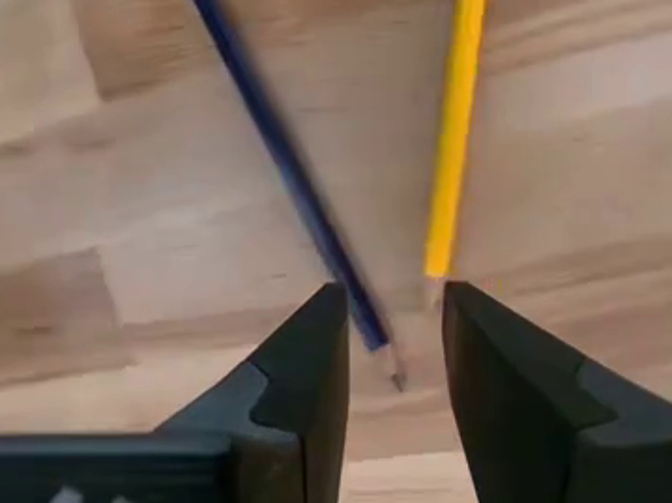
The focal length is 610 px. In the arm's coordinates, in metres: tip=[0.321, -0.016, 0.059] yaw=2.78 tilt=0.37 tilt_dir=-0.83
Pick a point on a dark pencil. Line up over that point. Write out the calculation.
Dark pencil: at (268, 129)
Going straight down, the gripper lands at: (458, 225)
Offset right in the image ≈ -0.058 m
Offset up in the image ≈ 0.025 m
Image right, in the arm's axes = (cos(yaw), sin(yaw)) = (cos(2.78), sin(2.78)) = (-0.935, 0.354)
Image up, in the arm's axes = (-sin(yaw), cos(yaw)) = (-0.354, -0.935)
Move = offset right × image right + offset up × image up = -0.058 × (-0.935, 0.354) + 0.025 × (-0.354, -0.935) = (0.045, -0.044) m
Goal = tip + move = (0.321, -0.016) + (0.045, -0.044) = (0.366, -0.060) m
Length of the move = √(0.045² + (-0.044)²) = 0.063 m
Lined up already (within 0.02 m)? 0.063 ≥ 0.02, so no
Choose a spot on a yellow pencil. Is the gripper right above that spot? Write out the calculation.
Yellow pencil: at (463, 73)
Going straight down, the gripper lands at: (458, 225)
Offset right in the image ≈ -0.001 m
Offset up in the image ≈ 0.041 m
Image right, in the arm's axes = (cos(yaw), sin(yaw)) = (cos(2.78), sin(2.78)) = (-0.935, 0.354)
Image up, in the arm's axes = (-sin(yaw), cos(yaw)) = (-0.354, -0.935)
Move = offset right × image right + offset up × image up = -0.001 × (-0.935, 0.354) + 0.041 × (-0.354, -0.935) = (-0.014, -0.039) m
Goal = tip + move = (0.321, -0.016) + (-0.014, -0.039) = (0.307, -0.055) m
Length of the move = √((-0.014)² + (-0.039)²) = 0.041 m
Lined up (within 0.02 m)? 0.041 ≥ 0.02, so no
